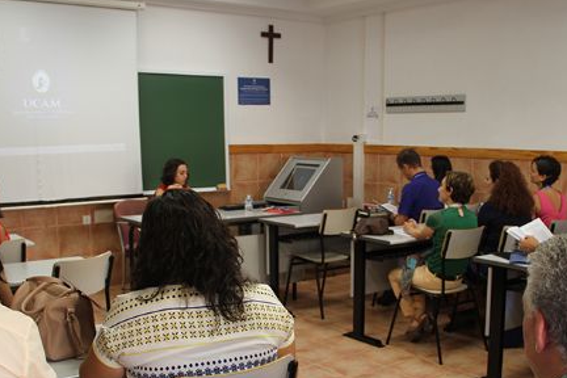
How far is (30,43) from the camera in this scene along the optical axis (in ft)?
20.2

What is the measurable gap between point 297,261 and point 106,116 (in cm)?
234

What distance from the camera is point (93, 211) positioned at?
670 cm

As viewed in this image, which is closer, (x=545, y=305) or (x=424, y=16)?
(x=545, y=305)

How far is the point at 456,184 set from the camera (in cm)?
475

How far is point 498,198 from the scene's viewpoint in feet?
15.8

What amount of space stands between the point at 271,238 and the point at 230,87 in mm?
2148

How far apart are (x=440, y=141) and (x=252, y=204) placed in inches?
77.5

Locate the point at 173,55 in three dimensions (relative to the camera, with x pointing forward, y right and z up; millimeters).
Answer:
(7059, -1107, 1345)

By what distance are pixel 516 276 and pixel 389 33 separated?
12.3ft

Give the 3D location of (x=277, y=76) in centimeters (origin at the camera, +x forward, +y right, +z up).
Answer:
(784, -6, 127)

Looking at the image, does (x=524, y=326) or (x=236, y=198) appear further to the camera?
(x=236, y=198)

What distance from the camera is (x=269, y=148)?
7795 mm

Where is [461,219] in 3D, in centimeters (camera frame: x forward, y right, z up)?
(470, 123, -21)

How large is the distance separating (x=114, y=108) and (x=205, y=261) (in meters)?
5.02

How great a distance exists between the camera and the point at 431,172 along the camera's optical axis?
686cm

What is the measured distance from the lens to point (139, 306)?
6.09 feet

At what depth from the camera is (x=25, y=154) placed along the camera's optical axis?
6.23 m

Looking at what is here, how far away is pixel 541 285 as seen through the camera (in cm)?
118

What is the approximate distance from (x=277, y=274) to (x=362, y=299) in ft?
3.65

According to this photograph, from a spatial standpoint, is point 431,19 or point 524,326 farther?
point 431,19

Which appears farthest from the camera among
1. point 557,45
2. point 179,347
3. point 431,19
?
point 431,19

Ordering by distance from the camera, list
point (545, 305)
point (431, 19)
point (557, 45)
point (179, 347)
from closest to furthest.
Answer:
point (545, 305)
point (179, 347)
point (557, 45)
point (431, 19)
